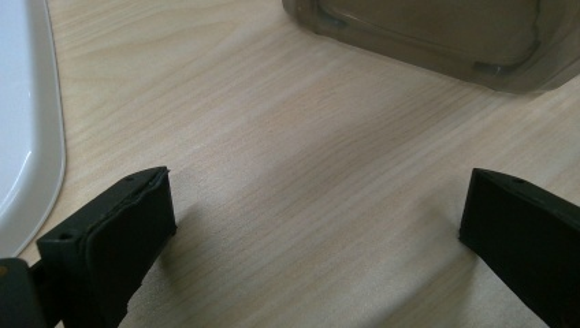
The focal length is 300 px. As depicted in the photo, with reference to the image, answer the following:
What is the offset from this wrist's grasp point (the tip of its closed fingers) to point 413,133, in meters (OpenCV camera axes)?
(0.038, -0.019, 0.001)

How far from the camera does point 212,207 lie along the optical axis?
102 millimetres

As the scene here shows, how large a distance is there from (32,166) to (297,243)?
0.102m

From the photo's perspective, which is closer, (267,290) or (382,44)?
(267,290)

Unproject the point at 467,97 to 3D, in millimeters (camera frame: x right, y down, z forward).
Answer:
(73, -27, 122)

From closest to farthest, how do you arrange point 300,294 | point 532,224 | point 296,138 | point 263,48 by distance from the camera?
point 532,224, point 300,294, point 296,138, point 263,48

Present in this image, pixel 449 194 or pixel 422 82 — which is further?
pixel 422 82

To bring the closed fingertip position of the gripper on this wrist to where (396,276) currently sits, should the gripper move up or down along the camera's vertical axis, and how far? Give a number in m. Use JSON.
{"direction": "down", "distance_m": 0.028}

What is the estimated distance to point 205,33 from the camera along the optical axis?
138mm

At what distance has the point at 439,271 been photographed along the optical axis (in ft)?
0.305

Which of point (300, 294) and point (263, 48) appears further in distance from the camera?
point (263, 48)

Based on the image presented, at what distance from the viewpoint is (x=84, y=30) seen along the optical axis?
0.458 ft

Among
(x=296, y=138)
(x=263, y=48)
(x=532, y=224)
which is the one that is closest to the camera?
(x=532, y=224)

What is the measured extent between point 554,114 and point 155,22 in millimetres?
179

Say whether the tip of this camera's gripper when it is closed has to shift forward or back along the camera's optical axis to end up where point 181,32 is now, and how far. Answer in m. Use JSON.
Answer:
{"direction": "forward", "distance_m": 0.025}

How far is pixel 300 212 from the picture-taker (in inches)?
3.99

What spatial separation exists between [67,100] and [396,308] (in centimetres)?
14.6

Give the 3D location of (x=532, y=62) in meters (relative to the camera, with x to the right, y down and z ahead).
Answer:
(0.106, -0.045, 0.129)

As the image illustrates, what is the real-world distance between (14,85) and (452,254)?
0.180 m

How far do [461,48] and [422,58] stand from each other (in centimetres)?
2.0

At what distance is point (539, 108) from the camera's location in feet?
0.390

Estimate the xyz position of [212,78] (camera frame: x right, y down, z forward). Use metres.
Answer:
(-0.033, -0.037, 0.127)

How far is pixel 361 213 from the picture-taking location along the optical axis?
10.1 cm

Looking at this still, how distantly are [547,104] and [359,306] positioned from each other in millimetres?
112

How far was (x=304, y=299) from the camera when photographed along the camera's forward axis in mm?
90

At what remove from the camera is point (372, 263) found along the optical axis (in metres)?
0.094

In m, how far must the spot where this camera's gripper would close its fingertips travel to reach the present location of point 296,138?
0.019
